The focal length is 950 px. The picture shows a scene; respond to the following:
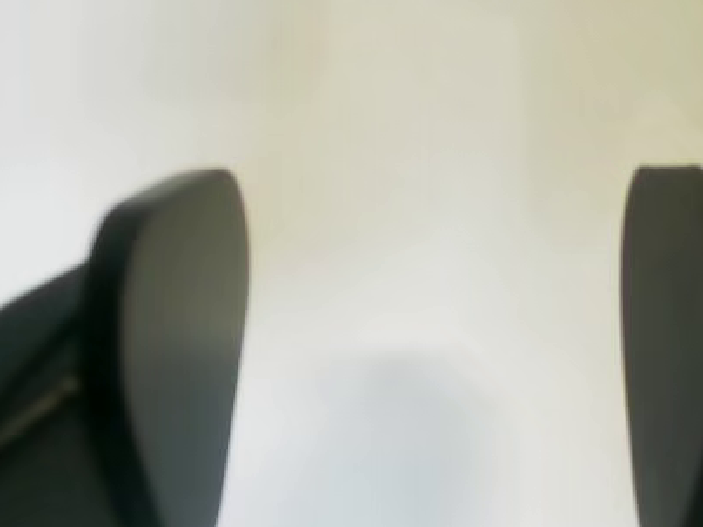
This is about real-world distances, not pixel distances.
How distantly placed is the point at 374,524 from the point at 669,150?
0.253ft

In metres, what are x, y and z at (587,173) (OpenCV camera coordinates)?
(0.039, -0.015, 0.154)

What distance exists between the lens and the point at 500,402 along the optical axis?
5.72 inches

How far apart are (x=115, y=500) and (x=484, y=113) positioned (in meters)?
0.095

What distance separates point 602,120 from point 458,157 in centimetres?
2.5

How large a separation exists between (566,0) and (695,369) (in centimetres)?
9.9

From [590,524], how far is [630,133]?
0.211 ft

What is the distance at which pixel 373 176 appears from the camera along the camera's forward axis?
0.159 m

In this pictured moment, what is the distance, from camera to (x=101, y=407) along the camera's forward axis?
0.083m

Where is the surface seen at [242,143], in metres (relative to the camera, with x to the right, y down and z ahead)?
(-0.018, -0.020, 0.163)

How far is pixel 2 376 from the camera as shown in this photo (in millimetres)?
80

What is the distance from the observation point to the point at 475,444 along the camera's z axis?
144 mm

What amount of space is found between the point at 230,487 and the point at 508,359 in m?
0.047

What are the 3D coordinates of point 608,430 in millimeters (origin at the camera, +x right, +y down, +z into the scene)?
(40, 26, 142)

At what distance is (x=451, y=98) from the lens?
16.1 centimetres

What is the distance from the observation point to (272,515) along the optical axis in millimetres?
145

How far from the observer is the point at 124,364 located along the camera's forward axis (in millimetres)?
83

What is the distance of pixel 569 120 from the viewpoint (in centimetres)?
15.7
